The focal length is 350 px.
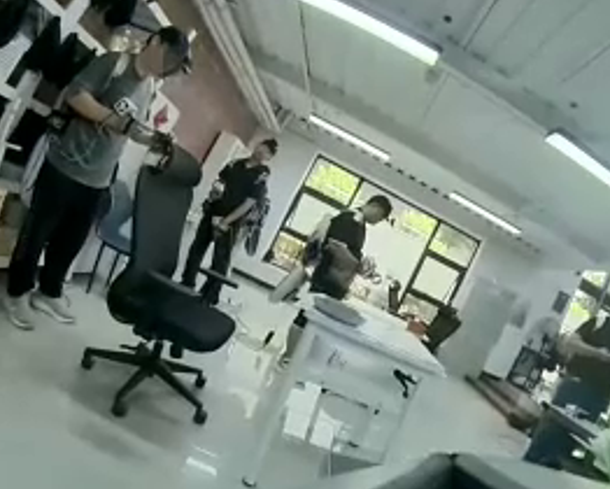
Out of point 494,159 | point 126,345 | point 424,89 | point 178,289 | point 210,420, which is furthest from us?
point 494,159

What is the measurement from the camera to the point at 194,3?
325.3cm

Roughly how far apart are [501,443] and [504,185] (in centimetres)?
319.3

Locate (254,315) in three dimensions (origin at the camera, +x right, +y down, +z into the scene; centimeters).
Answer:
(-59.2, 80.5, 416.5)

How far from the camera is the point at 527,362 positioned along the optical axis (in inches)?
175.91

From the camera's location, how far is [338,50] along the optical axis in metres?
3.46

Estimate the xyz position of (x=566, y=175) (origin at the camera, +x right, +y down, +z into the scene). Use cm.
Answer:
(263.7, -80.4, 293.9)

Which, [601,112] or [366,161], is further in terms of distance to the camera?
[366,161]

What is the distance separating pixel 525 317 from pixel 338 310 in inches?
177.94

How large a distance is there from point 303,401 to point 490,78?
279.2 centimetres

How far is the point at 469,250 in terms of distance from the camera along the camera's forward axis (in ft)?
16.01

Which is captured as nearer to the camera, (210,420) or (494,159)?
(210,420)

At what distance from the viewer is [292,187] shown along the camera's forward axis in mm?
5787

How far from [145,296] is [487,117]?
3140 mm

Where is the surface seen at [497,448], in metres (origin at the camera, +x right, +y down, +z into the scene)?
(1.688, 1.957, 2.622)

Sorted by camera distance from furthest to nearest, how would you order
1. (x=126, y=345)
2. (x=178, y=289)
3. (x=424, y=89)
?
1. (x=424, y=89)
2. (x=126, y=345)
3. (x=178, y=289)

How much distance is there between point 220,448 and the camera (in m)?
1.53

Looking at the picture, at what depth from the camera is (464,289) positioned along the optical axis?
4.86m

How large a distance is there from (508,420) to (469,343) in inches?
60.32

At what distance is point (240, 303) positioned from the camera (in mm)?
4268

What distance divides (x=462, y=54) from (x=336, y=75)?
6.157 feet

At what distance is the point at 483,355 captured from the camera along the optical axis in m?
4.80
